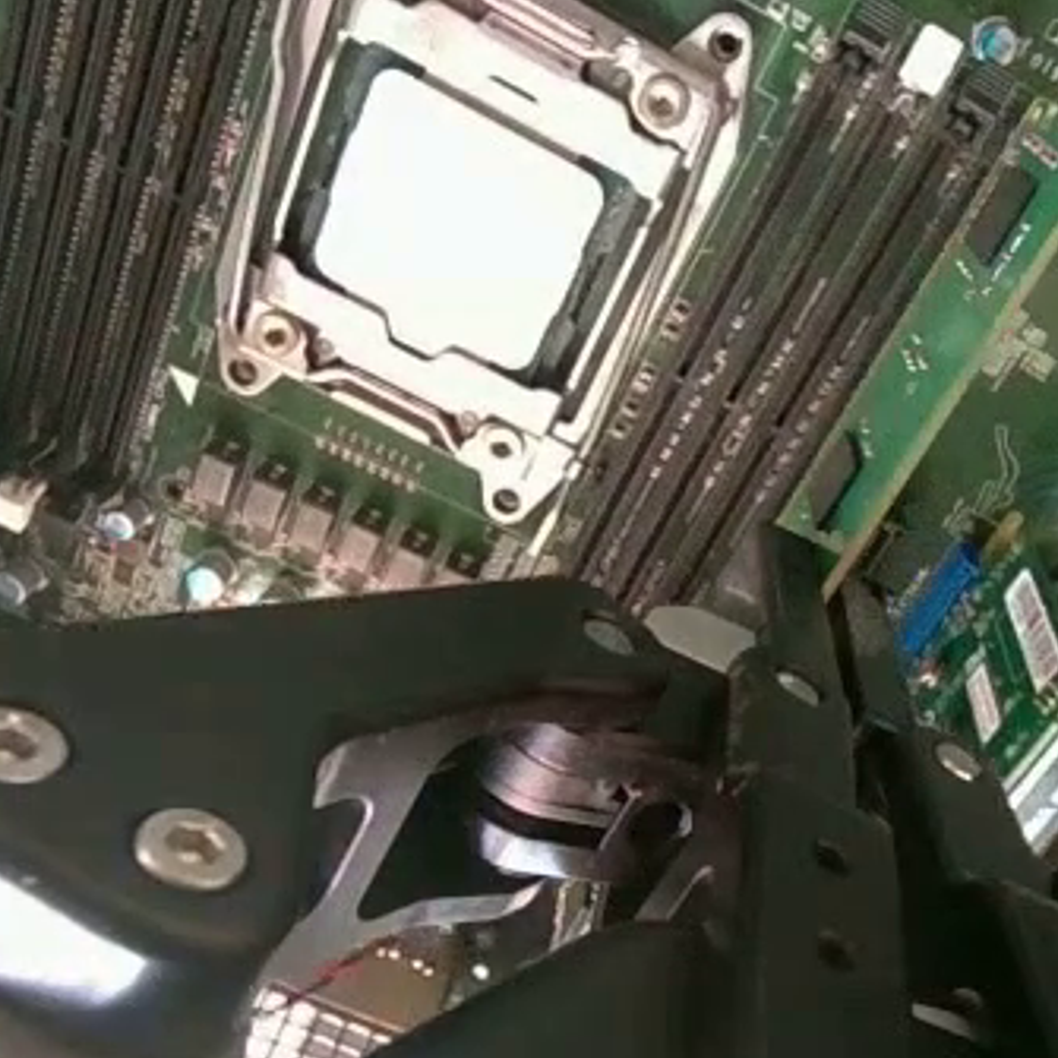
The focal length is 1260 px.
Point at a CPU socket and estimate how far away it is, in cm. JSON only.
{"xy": [487, 175], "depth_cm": 21.4}
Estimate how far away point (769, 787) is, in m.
0.102
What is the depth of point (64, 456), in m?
0.250
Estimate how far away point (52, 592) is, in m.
0.271
